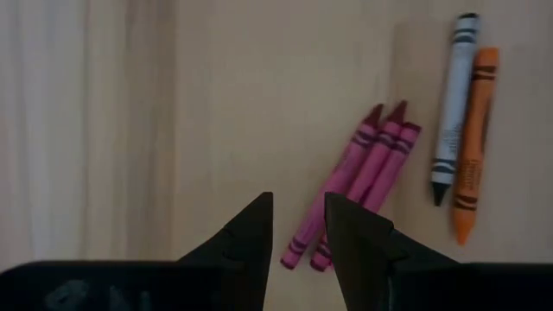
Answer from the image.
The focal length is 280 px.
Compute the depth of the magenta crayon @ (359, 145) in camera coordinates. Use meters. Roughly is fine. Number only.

0.13

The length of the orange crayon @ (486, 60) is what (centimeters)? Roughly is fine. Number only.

9

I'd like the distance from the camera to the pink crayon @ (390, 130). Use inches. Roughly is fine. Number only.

5

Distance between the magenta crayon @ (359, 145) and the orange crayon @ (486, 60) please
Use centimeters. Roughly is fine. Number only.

7

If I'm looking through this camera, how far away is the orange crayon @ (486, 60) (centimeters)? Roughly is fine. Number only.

13

